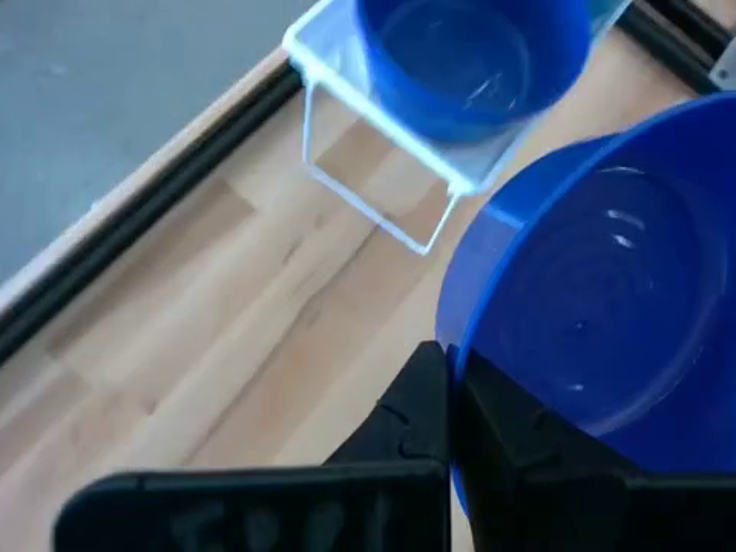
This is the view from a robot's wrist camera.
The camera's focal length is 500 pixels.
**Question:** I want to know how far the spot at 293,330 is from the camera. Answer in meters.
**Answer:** 0.386 m

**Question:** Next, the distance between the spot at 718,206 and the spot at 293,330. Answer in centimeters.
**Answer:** 30.2 cm

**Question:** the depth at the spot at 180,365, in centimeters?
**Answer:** 37.1 cm

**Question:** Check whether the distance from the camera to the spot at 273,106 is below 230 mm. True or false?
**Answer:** False

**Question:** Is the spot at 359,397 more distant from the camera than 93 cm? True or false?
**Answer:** False

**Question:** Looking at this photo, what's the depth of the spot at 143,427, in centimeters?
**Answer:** 35.8 cm

